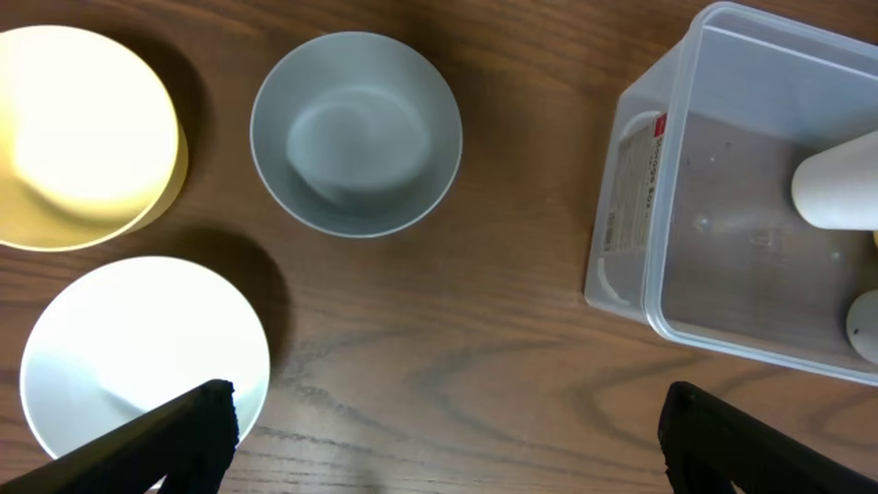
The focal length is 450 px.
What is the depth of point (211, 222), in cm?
28.2
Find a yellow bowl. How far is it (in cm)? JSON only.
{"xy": [92, 142], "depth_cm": 27.3}
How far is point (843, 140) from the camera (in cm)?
34.1
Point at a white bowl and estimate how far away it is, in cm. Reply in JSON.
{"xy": [147, 330], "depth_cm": 27.1}
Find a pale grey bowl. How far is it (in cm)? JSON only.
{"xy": [358, 131], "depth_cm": 29.9}
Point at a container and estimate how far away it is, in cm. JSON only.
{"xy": [715, 268], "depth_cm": 33.5}
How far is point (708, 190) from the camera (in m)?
0.34
